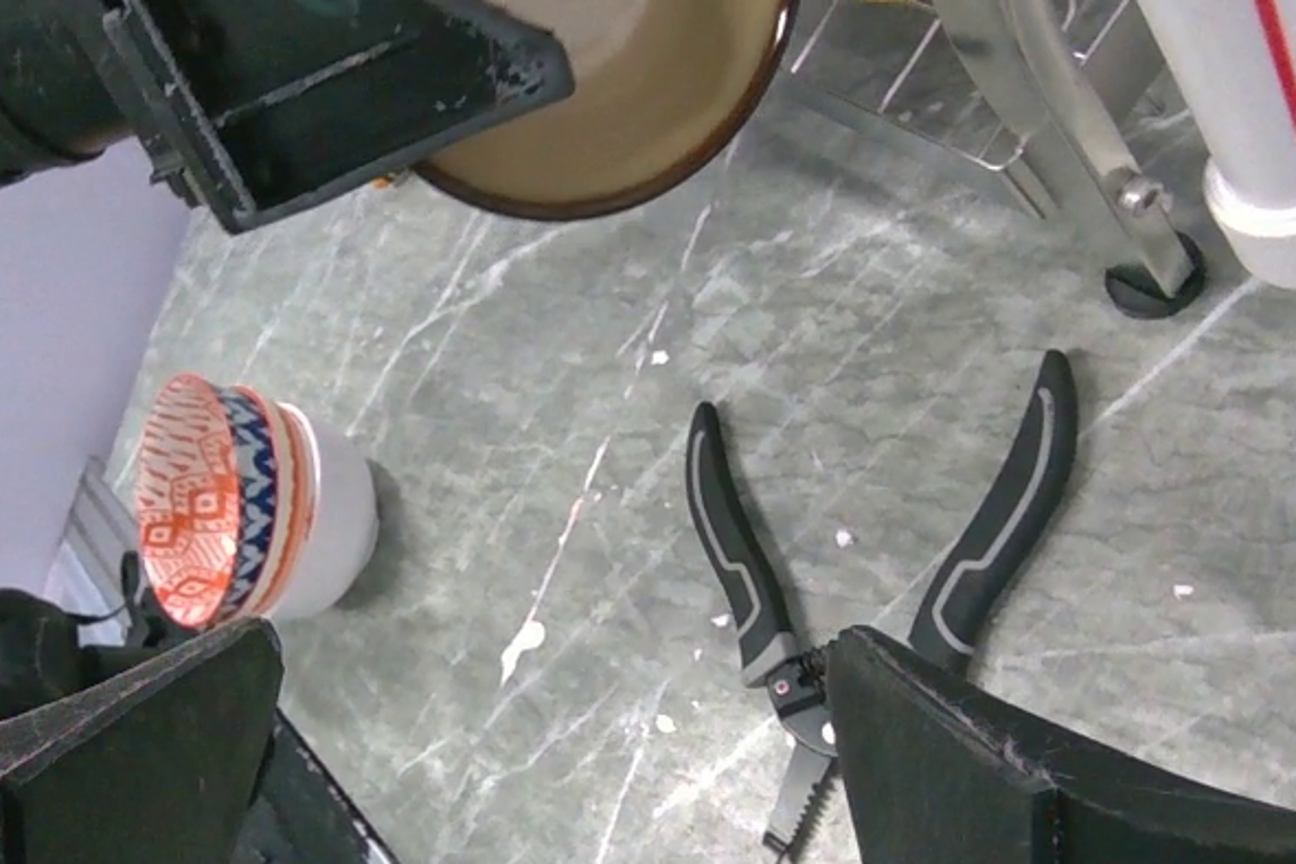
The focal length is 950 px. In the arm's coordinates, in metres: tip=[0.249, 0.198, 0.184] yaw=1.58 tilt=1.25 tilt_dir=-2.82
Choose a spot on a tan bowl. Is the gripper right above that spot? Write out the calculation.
Tan bowl: at (672, 55)
Where the gripper would land: (988, 702)
Error right in the picture ≈ -0.012 m
Error up in the picture ≈ 0.148 m
Picture right, in the arm's axes = (cos(yaw), sin(yaw)) = (cos(1.58), sin(1.58)) = (-0.009, 1.000)
Picture up, in the arm's axes = (-sin(yaw), cos(yaw)) = (-1.000, -0.009)
Move = error right * picture right + error up * picture up = -0.012 * (-0.009, 1.000) + 0.148 * (-1.000, -0.009) = (-0.148, -0.013) m
New position = tip + move = (0.249, 0.198) + (-0.148, -0.013) = (0.101, 0.185) m
Length of the move = sqrt((-0.148)^2 + (-0.013)^2) = 0.149 m
Lined up (within 0.02 m)? 0.149 >= 0.02, so no
